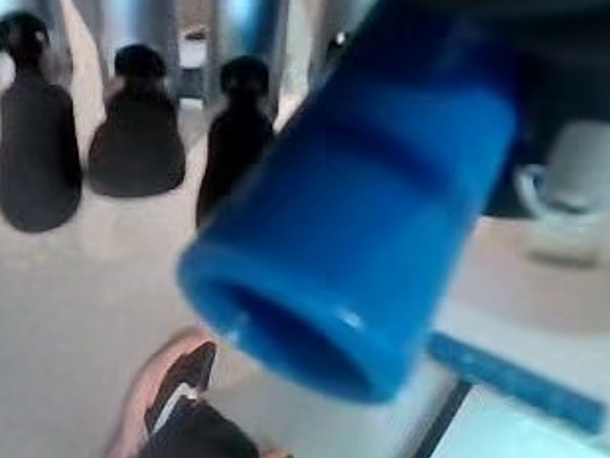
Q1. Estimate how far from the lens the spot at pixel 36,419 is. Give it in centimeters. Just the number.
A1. 67.0

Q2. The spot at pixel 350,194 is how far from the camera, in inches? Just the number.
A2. 3.1

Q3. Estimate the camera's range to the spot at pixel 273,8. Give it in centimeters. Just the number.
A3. 12.5

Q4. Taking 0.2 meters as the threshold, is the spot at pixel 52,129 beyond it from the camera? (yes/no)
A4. No

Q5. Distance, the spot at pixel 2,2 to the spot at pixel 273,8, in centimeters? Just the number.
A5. 5.1

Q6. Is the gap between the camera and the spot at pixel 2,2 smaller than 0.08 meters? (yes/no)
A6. No

